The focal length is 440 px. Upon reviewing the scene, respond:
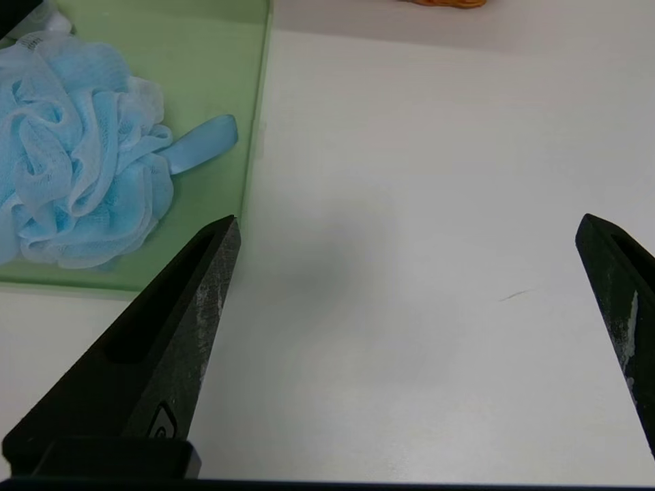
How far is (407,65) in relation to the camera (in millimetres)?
362

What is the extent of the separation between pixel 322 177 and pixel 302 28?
13.3 cm

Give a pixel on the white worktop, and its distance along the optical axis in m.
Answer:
[474,170], 0.339 m

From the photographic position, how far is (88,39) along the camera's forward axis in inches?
14.38

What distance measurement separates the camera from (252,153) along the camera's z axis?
1.124 feet

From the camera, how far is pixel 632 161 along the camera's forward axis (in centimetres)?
33.9

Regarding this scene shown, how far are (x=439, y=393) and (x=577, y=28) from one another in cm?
33.5

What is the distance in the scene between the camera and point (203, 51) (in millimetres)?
362

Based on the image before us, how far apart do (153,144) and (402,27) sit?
0.231m

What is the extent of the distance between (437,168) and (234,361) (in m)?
0.206

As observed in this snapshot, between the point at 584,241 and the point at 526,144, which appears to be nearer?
the point at 584,241

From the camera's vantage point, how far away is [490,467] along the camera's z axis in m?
0.287

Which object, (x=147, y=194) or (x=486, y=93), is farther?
(x=486, y=93)

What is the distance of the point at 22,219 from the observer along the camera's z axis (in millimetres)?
249

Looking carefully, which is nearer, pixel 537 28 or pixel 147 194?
pixel 147 194

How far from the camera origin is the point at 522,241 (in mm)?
324

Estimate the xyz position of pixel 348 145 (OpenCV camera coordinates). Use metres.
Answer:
(0.018, -0.078, 0.345)

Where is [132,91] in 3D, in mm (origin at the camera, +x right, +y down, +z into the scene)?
(-112, -89, 267)
